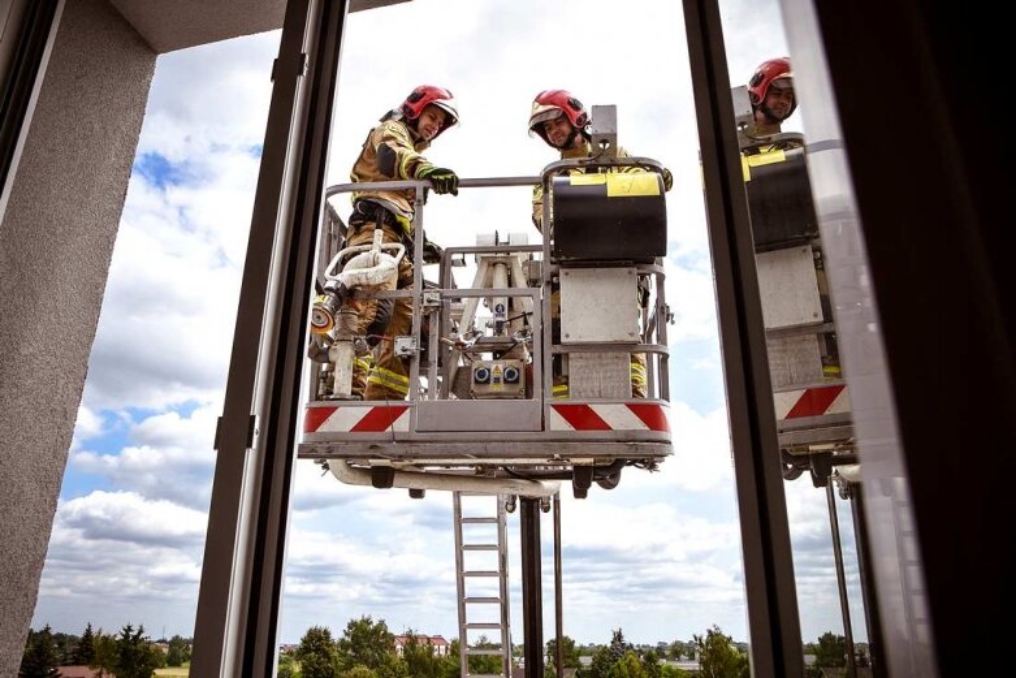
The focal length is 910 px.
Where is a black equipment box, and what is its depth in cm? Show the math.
Position in the image: (609, 216)
Opposite edges: (552, 215), (666, 217)
Apparent span = sqrt((666 - 552)**2 + (217 - 215)**2) = 114 px
True span ~ 55.3 cm
Distance from the camera = focal length * true span / apparent span = 910 * 55.3 / 114 = 441.4 cm
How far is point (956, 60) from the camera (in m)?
1.579
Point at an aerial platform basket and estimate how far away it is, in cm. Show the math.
Position in the image: (509, 365)
Opposite edges: (303, 419), (668, 318)
Apparent span = sqrt((668 - 303)**2 + (419 - 318)**2) = 379 px
True span ~ 187.3 cm
Distance from the camera = focal length * true span / apparent span = 910 * 187.3 / 379 = 449.7 cm
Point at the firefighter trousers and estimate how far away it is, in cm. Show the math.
Position in the image: (380, 324)
Opposite edges: (379, 400), (381, 225)
Apparent span = sqrt((381 - 379)**2 + (400 - 225)**2) = 175 px
True span ~ 94.0 cm
Distance from the camera = focal length * true span / apparent span = 910 * 94.0 / 175 = 488.8 cm
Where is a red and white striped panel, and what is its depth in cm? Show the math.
Position in the image: (609, 417)
Opposite edges: (550, 417), (666, 417)
Apparent span = 666 - 550 = 116 px
True span ~ 55.4 cm
Distance from the camera = focal length * true span / apparent span = 910 * 55.4 / 116 = 434.6 cm
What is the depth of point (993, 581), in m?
1.506
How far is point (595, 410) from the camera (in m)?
4.330
